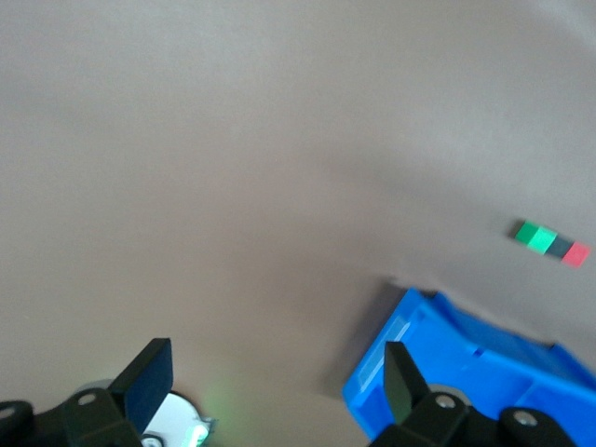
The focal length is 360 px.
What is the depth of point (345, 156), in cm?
55.0
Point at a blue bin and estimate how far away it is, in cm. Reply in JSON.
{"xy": [435, 342], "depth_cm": 66.1}
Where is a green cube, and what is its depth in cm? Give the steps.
Pixel: (536, 237)
Opposite edges: (529, 248), (540, 226)
Size in pixels = √((540 - 529)² + (248 - 226)²) = 25 px
Real size ≈ 3.8 cm
Depth = focal length × real size / size in pixels = 360 × 3.8 / 25 = 54.7 cm
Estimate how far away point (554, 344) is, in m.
0.67
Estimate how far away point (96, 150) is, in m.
0.54
